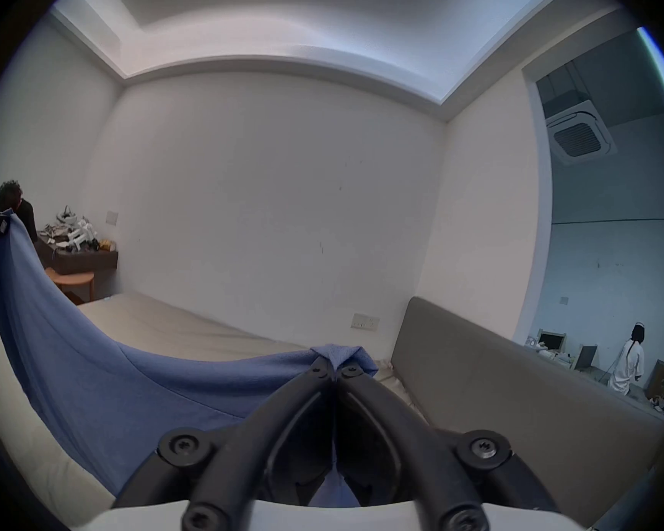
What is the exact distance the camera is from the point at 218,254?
1274 mm

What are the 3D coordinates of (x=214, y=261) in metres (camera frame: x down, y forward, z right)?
(-0.025, 1.276, -0.762)

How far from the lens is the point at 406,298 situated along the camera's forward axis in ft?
4.575

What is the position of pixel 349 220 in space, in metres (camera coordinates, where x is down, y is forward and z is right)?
(-0.279, 1.328, 0.110)

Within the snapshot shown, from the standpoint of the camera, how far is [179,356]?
815 millimetres

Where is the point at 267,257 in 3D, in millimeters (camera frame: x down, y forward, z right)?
(-50, 1304, -399)

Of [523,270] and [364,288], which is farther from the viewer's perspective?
[364,288]

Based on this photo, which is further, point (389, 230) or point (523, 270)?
point (389, 230)

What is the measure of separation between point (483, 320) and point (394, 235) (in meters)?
0.778

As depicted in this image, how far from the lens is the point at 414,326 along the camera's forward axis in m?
1.199

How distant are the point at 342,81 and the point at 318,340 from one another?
6.041 ft

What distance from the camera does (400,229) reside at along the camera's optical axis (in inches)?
53.47

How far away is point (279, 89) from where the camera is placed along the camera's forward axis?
1.211 metres

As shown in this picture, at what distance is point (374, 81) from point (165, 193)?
167.0cm

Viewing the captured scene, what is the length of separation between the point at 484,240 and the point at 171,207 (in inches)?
74.69

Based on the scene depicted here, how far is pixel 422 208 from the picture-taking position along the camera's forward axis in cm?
136.0

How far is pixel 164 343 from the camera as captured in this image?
84.8cm

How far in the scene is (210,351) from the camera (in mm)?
962

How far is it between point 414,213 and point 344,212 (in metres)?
0.480

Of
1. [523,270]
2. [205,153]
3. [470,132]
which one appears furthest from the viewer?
[205,153]

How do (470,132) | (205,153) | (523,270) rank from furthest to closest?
(205,153)
(470,132)
(523,270)

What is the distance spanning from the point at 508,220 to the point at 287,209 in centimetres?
119.0
